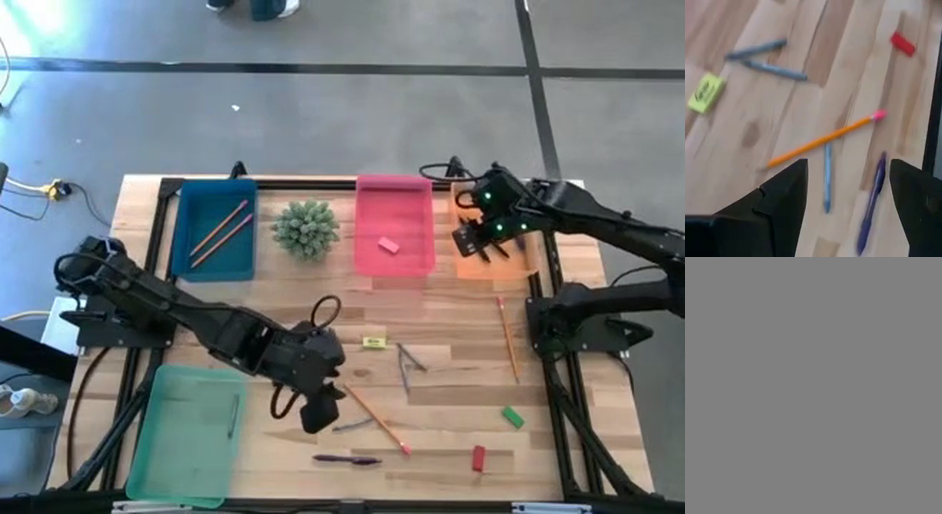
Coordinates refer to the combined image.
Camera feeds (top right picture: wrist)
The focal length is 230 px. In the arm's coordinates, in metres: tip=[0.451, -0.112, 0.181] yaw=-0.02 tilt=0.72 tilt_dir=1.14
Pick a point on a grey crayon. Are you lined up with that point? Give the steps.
Grey crayon: pixel (827, 179)
Where the gripper would land, going straight down: (790, 189)
Offset right in the picture ≈ 0.047 m
Offset up in the picture ≈ 0.014 m
Picture right, in the arm's axes = (cos(yaw), sin(yaw)) = (cos(-0.02), sin(-0.02)) = (1.000, -0.020)
Picture up, in the arm's axes = (-sin(yaw), cos(yaw)) = (0.020, 1.000)
Move = offset right · picture right + offset up · picture up = 0.047 · (1.000, -0.020) + 0.014 · (0.020, 1.000) = (0.047, 0.013) m
New position = tip + move = (0.451, -0.112) + (0.047, 0.013) = (0.498, -0.099) m
Distance to move = √(0.047² + 0.013²) = 0.049 m
Lined up (within 0.02 m)? 0.049 ≥ 0.02, so no
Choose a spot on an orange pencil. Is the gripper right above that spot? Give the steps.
Orange pencil: pixel (824, 140)
Where the gripper would land, going straight down: (790, 189)
Offset right in the picture ≈ 0.042 m
Offset up in the picture ≈ 0.064 m
Picture right, in the arm's axes = (cos(yaw), sin(yaw)) = (cos(-0.02), sin(-0.02)) = (1.000, -0.020)
Picture up, in the arm's axes = (-sin(yaw), cos(yaw)) = (0.020, 1.000)
Move = offset right · picture right + offset up · picture up = 0.042 · (1.000, -0.020) + 0.064 · (0.020, 1.000) = (0.043, 0.063) m
New position = tip + move = (0.451, -0.112) + (0.043, 0.063) = (0.494, -0.049) m
Distance to move = √(0.043² + 0.063²) = 0.076 m
Lined up (within 0.02 m)? 0.076 ≥ 0.02, so no
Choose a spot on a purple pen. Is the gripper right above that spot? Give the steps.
Purple pen: pixel (873, 196)
Where the gripper would land, going straight down: (790, 189)
Offset right in the picture ≈ 0.112 m
Offset up in the picture ≈ -0.008 m
Picture right, in the arm's axes = (cos(yaw), sin(yaw)) = (cos(-0.02), sin(-0.02)) = (1.000, -0.020)
Picture up, in the arm's axes = (-sin(yaw), cos(yaw)) = (0.020, 1.000)
Move = offset right · picture right + offset up · picture up = 0.112 · (1.000, -0.020) + (-0.008) · (0.020, 1.000) = (0.112, -0.010) m
New position = tip + move = (0.451, -0.112) + (0.112, -0.010) = (0.563, -0.122) m
Distance to move = √(0.112² + (-0.010)²) = 0.112 m
Lined up (within 0.02 m)? 0.112 ≥ 0.02, so no
